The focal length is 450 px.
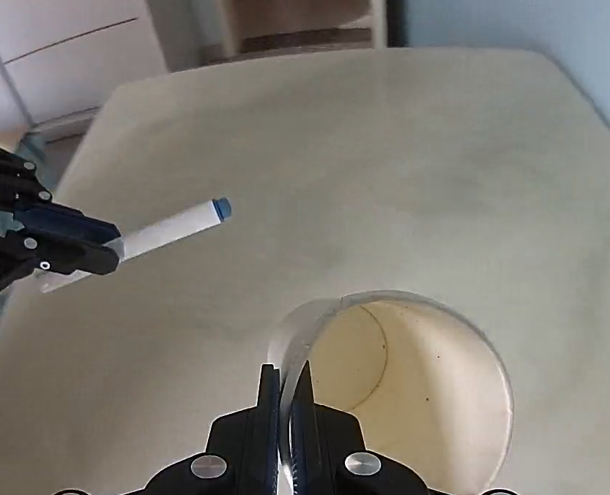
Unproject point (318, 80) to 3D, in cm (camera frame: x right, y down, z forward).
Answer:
(1.9, -21.3, 54.7)

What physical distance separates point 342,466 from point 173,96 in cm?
58.0

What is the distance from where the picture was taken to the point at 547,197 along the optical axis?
39.4cm

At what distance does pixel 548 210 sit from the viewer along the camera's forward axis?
15.15 inches

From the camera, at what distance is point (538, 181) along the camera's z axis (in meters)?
0.408

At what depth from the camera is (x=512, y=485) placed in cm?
24.7

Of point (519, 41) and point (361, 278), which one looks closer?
point (361, 278)

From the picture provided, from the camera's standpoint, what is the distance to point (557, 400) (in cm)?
27.8

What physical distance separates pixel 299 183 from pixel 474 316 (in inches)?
8.14

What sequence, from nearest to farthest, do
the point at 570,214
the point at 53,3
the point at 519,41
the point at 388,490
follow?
the point at 388,490 < the point at 570,214 < the point at 519,41 < the point at 53,3

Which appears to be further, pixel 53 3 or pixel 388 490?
pixel 53 3

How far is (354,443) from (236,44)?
8.329 ft

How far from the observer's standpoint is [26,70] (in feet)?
5.861

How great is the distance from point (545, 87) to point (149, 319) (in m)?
0.545

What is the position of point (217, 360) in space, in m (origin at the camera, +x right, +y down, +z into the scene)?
(-0.066, 0.085, 0.328)

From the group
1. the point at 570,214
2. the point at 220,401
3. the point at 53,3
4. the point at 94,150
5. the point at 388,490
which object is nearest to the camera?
the point at 388,490

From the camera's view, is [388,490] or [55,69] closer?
[388,490]

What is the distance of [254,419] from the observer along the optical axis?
0.097 metres

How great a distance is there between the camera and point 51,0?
153.6cm

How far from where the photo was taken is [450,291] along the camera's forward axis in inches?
13.55

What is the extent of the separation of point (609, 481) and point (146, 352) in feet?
1.206

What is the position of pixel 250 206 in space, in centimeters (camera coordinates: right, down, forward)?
(-5.1, -3.9, 42.2)

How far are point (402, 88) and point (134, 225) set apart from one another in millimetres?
348
